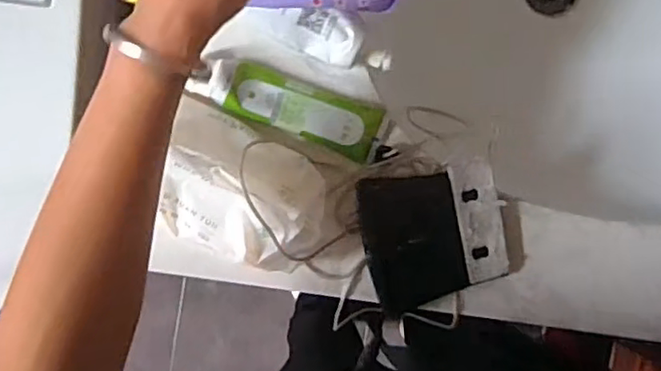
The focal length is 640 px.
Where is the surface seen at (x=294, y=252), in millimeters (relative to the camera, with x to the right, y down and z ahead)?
(-28, 52, 495)

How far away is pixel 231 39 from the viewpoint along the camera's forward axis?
20.06 inches

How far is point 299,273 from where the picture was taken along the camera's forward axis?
0.54 metres

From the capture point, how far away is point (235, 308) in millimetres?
1425

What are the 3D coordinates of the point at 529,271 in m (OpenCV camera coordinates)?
(0.174, 0.075, 0.561)

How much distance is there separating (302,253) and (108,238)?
19.9 cm

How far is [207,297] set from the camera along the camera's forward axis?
141.1 cm

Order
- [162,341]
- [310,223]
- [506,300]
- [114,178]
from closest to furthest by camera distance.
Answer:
[114,178], [310,223], [506,300], [162,341]

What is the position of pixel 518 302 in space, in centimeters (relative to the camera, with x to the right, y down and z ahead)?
(16.5, 10.2, 55.9)

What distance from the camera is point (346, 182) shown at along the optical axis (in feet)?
1.75

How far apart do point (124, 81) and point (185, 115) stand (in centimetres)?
15.6

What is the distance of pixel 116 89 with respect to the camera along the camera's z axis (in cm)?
32.9

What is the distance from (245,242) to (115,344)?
6.25 inches

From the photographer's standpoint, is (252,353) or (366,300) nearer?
(366,300)

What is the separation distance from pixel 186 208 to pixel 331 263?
5.01 inches

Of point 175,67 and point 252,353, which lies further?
point 252,353

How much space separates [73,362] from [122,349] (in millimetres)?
40

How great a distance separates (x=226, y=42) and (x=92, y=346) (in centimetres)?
27.0

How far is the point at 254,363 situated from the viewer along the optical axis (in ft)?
4.69

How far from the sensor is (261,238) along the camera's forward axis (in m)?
0.50

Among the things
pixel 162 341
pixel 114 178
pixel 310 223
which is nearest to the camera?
pixel 114 178

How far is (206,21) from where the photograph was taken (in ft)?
1.10

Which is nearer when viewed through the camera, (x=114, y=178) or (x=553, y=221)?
(x=114, y=178)
